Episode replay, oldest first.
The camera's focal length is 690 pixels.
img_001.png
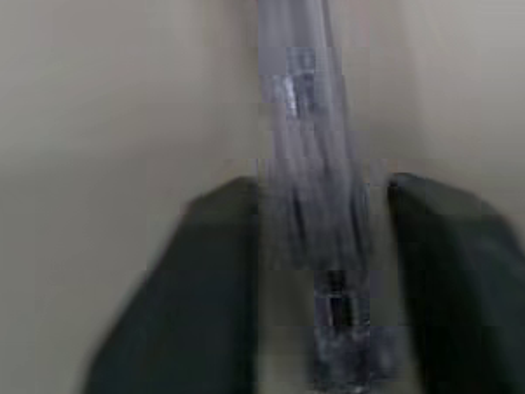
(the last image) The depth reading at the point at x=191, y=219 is 3 inches.
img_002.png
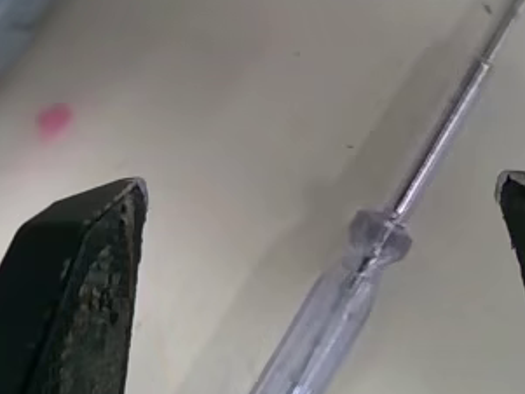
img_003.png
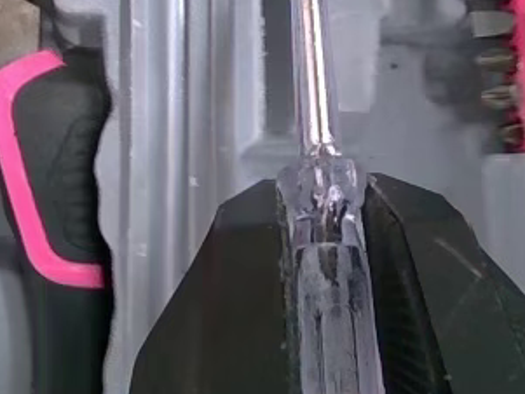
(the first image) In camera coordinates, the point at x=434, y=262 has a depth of 3 inches.
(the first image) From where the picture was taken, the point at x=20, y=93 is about 4 inches away.
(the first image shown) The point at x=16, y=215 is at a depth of 4 inches.
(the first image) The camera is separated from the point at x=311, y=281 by 4 inches.
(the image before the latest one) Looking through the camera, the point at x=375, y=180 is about 6 inches away.
